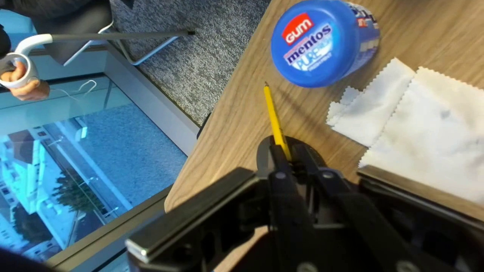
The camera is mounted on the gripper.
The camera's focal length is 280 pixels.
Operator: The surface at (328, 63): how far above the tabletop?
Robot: 10.0 centimeters.
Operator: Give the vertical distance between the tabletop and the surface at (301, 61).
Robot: 10.1 centimeters.
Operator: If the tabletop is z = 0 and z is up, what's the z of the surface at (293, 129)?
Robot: 0.0 centimeters.
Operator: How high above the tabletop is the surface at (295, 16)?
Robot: 9.9 centimeters.
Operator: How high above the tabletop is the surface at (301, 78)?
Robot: 10.0 centimeters.
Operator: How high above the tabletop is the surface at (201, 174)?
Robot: 0.0 centimeters.
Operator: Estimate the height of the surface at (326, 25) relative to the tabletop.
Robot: 10.0 centimeters.
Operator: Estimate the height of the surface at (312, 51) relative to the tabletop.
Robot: 10.1 centimeters.
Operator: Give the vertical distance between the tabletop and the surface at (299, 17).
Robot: 10.0 centimeters.
